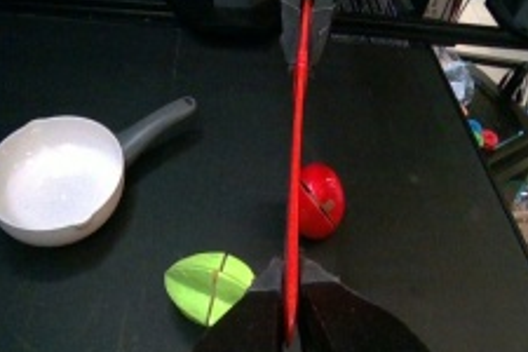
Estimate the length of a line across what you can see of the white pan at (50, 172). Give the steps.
Physical size: about 9.9 cm
Edge pixels: (84, 119), (99, 225)
Size in pixels = sqrt((99 - 84)^2 + (225 - 119)^2) = 107 px
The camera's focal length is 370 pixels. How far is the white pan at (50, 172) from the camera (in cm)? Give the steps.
Depth = focal length * physical size / size in pixels = 370 * 9.9 / 107 = 34.2 cm
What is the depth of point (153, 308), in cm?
30.7
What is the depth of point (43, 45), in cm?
47.1
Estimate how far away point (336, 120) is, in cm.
45.6
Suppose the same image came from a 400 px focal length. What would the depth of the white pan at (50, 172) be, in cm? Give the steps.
Depth = focal length * physical size / size in pixels = 400 * 9.9 / 107 = 37.0 cm
